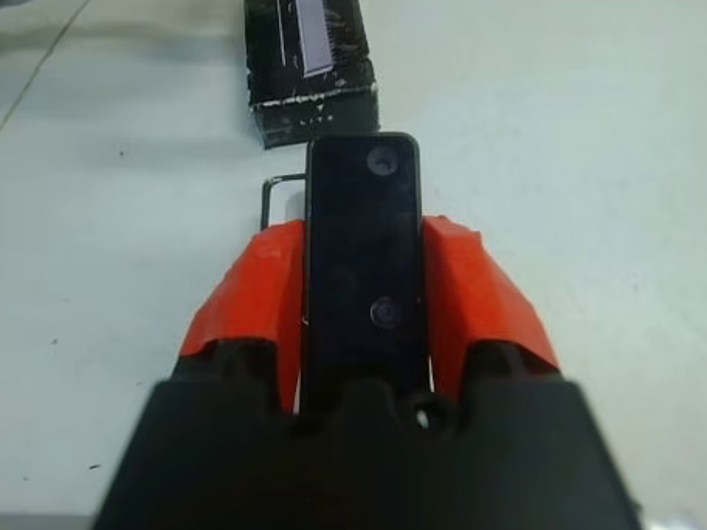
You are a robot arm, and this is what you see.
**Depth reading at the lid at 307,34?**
Roughly 21.0 centimetres

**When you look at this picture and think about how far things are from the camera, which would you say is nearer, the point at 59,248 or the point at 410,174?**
The point at 410,174

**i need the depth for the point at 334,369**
Roughly 10.3 centimetres

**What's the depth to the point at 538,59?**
Roughly 22.8 centimetres

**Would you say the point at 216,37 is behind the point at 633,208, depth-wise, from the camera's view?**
Yes

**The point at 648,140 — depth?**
Roughly 20.2 centimetres

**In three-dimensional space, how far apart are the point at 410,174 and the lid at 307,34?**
Roughly 12.8 centimetres

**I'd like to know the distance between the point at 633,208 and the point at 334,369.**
Roughly 15.3 centimetres

